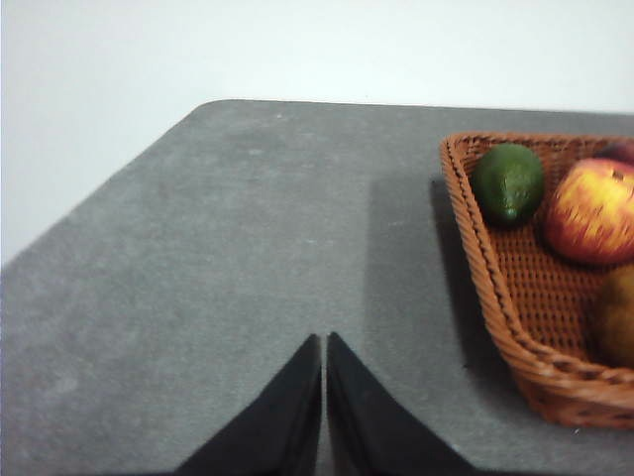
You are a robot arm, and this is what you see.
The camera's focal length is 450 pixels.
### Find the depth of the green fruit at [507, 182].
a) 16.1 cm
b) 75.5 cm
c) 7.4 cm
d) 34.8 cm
d

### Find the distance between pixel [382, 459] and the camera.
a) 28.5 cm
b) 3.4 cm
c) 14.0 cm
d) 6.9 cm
d

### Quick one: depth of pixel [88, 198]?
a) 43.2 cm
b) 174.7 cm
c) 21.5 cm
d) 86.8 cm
a

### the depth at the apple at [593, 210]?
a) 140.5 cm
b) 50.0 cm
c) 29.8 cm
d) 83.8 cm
c

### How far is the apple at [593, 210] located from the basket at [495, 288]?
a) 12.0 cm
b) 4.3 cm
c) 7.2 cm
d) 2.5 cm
a

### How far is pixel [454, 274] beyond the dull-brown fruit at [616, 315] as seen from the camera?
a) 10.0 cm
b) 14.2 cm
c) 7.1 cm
a

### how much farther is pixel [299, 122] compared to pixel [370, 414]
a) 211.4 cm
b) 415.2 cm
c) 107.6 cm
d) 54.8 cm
d

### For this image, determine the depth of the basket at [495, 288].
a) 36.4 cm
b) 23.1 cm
b

